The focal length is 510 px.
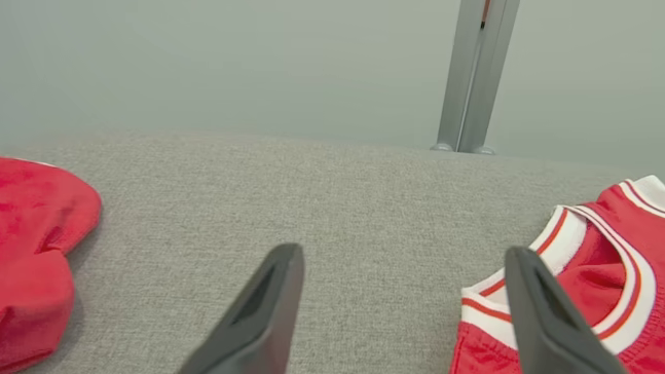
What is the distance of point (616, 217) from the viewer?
12.42 inches

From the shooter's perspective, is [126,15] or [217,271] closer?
[217,271]

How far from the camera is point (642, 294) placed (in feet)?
0.784

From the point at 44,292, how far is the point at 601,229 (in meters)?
0.290

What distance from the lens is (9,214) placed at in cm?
27.4

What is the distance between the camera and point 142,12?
0.682 meters

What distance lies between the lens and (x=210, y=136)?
0.436 metres

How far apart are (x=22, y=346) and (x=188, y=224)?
0.387ft

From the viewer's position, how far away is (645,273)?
0.816 feet

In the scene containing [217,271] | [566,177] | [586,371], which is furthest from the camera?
[566,177]

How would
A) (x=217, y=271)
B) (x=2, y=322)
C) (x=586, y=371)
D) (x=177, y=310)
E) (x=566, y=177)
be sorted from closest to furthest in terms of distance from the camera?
(x=586, y=371) → (x=2, y=322) → (x=177, y=310) → (x=217, y=271) → (x=566, y=177)

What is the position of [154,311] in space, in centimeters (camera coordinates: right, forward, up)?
(-8.4, 24.3, -6.0)

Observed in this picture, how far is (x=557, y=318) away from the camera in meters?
0.081

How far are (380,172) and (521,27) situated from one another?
403 millimetres

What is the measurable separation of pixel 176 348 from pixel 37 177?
15.6 centimetres

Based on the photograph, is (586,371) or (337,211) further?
(337,211)

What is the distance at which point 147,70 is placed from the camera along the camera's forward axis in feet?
2.353

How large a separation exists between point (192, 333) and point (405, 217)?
150mm

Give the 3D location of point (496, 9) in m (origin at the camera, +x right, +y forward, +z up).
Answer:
(0.213, 0.651, 0.230)

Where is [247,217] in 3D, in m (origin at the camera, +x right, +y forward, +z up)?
(-0.052, 0.313, -0.019)

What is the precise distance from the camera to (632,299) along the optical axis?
237 mm
